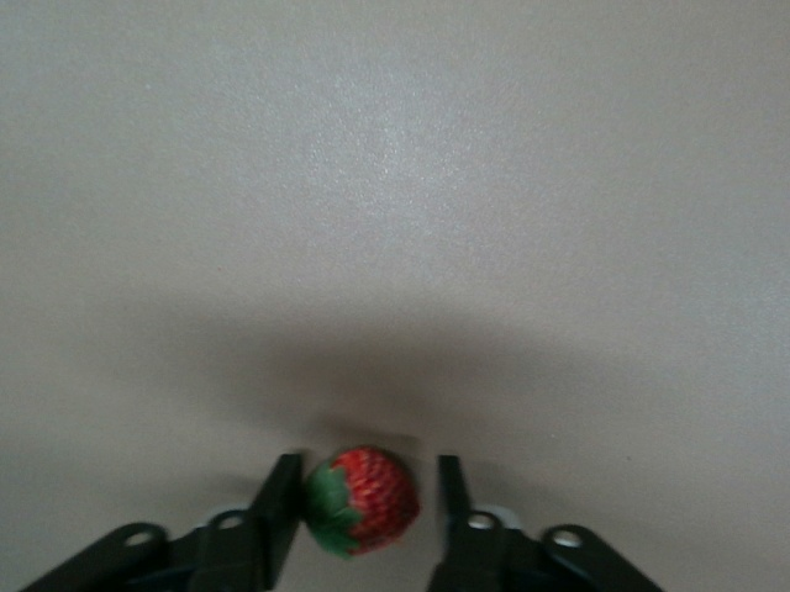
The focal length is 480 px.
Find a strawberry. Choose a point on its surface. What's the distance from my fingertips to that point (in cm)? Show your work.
Where the fingertips would meet: pixel (368, 482), depth ≈ 16.4 cm
Strawberry: pixel (361, 493), depth ≈ 13.6 cm
Forward = object depth - fingertip depth = 13.6 - 16.4 = -2.8 cm
Right of the fingertips ≈ 0.0 cm
Down from the fingertips ≈ -0.7 cm
Straight-line distance = √(forward² + right² + down²) = √((-2.8)² + 0.0² + (-0.7)²) = 2.9 cm
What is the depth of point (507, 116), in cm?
15.3
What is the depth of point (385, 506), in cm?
13.8
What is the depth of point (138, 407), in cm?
15.9
